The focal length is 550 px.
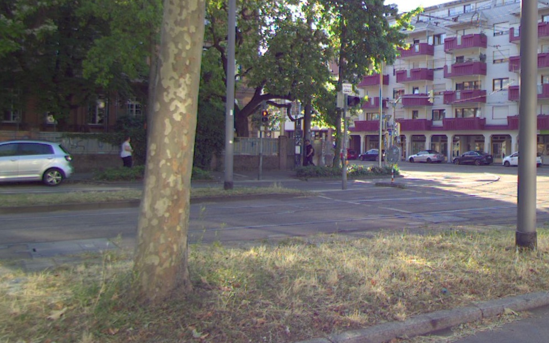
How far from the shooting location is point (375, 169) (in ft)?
92.6

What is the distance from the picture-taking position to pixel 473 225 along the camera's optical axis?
8.98m

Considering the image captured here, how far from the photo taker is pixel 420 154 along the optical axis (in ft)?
191

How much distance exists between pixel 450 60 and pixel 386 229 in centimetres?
5103

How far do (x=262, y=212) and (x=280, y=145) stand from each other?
1884 cm

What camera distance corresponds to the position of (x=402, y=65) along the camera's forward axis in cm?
6363

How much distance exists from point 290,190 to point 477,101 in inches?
1739

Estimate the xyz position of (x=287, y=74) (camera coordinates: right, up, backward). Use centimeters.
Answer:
(65, 444, -2611)

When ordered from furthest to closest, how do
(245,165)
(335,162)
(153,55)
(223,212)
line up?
(245,165) > (335,162) > (223,212) > (153,55)

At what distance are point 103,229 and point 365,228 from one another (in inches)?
176

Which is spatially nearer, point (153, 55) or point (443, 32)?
point (153, 55)

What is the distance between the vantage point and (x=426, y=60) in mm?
60305

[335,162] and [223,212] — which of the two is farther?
[335,162]

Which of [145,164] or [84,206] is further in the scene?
[84,206]

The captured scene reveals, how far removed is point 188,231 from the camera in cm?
970

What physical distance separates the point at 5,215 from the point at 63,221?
5.64 ft

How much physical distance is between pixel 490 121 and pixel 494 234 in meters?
49.4

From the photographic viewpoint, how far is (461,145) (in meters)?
61.5

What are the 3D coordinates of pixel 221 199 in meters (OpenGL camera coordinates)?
(-1.29, -0.68, -14.52)

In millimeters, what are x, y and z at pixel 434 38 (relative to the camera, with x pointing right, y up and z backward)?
(18889, 15184, -62176)

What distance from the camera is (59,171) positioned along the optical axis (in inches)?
833

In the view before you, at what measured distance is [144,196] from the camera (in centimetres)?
438

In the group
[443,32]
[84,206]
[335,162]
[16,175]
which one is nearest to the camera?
[84,206]
